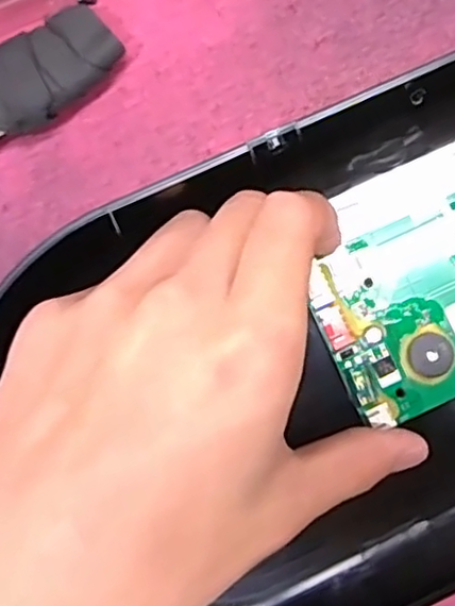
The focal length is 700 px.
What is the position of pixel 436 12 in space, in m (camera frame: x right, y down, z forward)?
(0.077, -0.107, 0.241)

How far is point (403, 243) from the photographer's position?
0.752 feet

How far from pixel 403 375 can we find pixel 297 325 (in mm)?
62

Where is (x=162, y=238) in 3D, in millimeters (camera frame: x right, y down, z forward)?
(-19, -19, 208)

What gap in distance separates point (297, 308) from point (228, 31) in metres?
0.122

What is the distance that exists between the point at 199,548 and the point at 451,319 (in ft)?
0.356

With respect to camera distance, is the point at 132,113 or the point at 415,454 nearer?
the point at 415,454

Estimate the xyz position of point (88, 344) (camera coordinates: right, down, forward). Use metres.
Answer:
(-0.034, 0.010, 0.182)

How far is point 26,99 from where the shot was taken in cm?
23.5

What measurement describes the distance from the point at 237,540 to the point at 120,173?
0.132m

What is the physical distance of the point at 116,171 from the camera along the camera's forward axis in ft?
0.821

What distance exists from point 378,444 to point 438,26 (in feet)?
0.490

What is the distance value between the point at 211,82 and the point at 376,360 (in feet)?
0.374

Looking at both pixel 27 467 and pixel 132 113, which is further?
pixel 132 113

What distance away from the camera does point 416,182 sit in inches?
9.14

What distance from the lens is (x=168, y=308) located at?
17.8 centimetres

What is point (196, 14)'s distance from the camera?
0.819 feet

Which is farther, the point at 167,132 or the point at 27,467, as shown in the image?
the point at 167,132

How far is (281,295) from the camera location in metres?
0.179

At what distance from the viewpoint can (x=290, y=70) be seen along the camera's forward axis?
9.66 inches

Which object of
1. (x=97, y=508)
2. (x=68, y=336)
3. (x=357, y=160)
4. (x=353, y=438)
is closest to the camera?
(x=97, y=508)

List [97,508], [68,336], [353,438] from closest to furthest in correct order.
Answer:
[97,508] → [68,336] → [353,438]

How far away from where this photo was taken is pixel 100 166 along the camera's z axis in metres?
0.251
